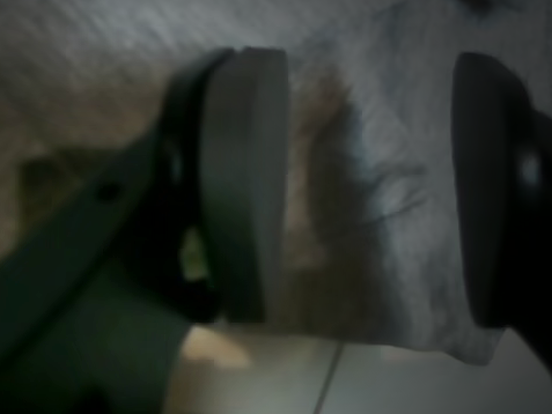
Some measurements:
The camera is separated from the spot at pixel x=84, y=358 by 7.5 cm.
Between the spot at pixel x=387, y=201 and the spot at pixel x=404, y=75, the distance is 3.2 cm.
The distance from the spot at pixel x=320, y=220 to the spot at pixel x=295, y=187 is 1.1 cm.
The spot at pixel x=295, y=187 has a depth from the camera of 16.1 cm.
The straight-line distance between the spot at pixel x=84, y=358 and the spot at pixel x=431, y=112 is 10.9 cm.
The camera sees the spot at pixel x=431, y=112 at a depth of 15.6 cm.
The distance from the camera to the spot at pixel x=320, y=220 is 16.2 cm.
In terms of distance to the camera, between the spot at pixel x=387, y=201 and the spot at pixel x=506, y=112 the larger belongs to the spot at pixel x=387, y=201.
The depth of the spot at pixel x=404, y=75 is 15.4 cm.
